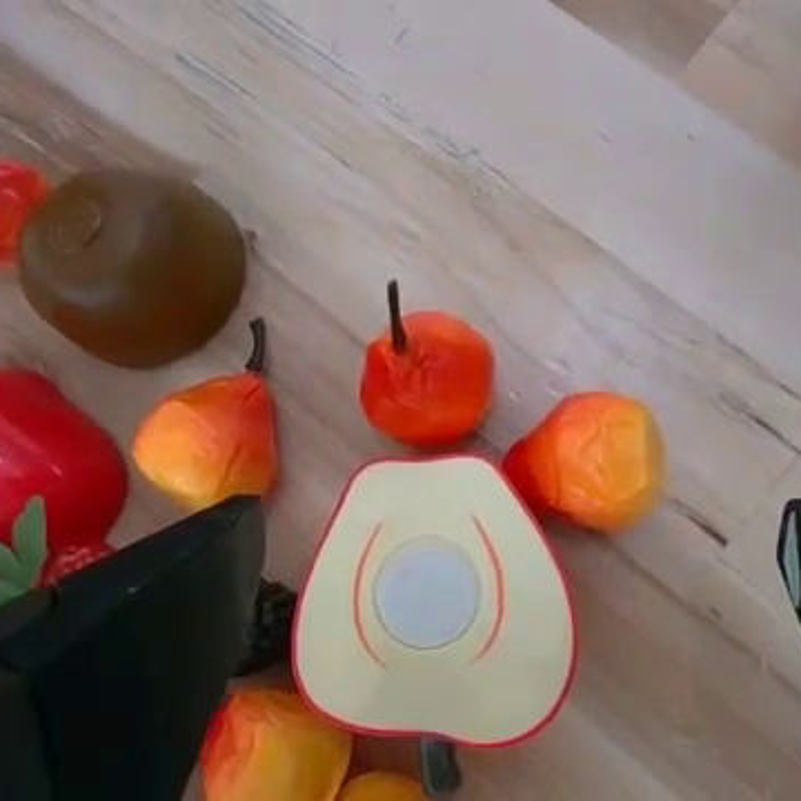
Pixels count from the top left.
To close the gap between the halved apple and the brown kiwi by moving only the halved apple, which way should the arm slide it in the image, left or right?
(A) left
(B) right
A
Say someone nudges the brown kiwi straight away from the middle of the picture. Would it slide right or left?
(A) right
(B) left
B
